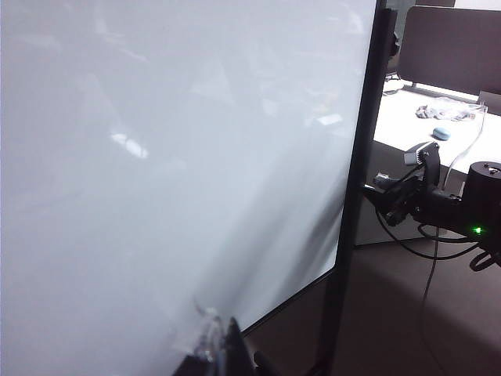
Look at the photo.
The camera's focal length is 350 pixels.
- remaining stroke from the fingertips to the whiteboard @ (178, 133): 28.2 centimetres
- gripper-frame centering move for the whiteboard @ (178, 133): 7.5 centimetres left, 4.8 centimetres down
